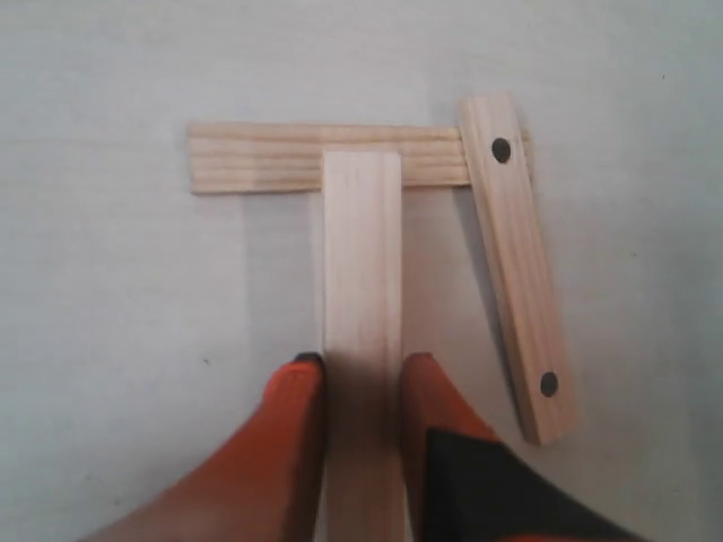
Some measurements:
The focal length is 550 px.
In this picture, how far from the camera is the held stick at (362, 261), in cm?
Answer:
12.0
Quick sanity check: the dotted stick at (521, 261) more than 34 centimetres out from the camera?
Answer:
No.
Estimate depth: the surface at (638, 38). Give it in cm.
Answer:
23.1
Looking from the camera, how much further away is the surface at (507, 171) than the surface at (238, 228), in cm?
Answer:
2.8
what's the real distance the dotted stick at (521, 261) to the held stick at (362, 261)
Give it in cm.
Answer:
7.7
